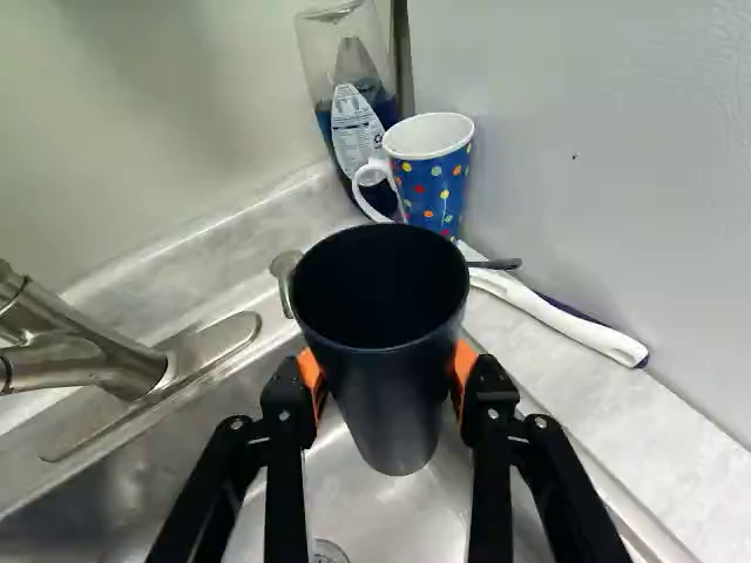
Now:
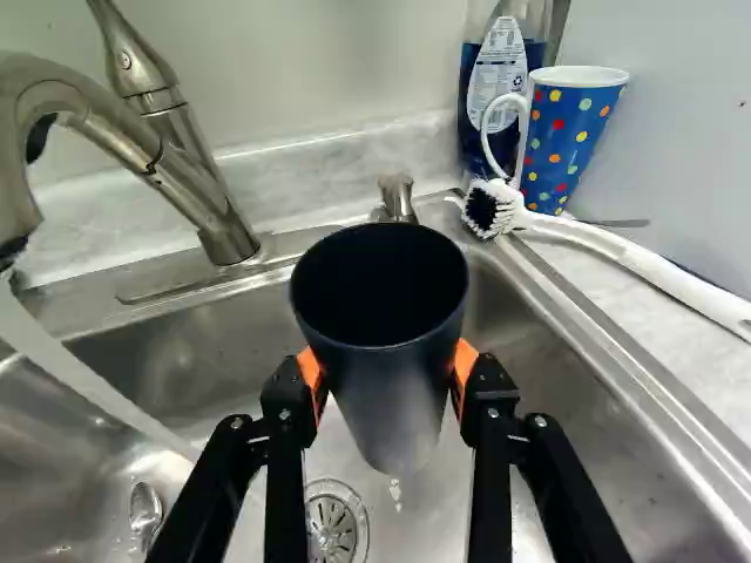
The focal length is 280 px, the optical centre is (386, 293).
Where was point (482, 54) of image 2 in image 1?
[335, 120]
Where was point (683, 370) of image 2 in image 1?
[562, 409]
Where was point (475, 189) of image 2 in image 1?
hidden
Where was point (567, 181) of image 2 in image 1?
[448, 228]
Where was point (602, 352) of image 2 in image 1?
hidden
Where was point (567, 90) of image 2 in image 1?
[416, 162]
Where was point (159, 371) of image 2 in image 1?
[109, 507]
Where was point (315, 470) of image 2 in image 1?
hidden
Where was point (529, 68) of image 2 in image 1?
[384, 127]
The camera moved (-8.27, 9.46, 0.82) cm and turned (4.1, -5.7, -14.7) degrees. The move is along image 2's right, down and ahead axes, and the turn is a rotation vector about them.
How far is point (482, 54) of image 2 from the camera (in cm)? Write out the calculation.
Match in image 1: (335, 120)
Lens distortion: small
With the camera's turn undone = (335, 120) rotated by (-4.1, 5.7, 14.7) degrees = (405, 144)
Parallax in y = 144 - 54 = 90 px
Pixels from centre = 144 - 293 = -149 px
Depth = (focal length * move down - pixels from centre * move ahead) / parallax = (280 * 9.46 - (-149) * 0.82) / 90 = (2648.8 - (-122.18)) / 90 = 2770.98 / 90 = 30.8 cm
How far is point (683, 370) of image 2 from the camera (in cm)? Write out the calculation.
Match in image 1: (562, 409)
Lens distortion: too large to triangulate
Depth by eye ~ 20.3 cm
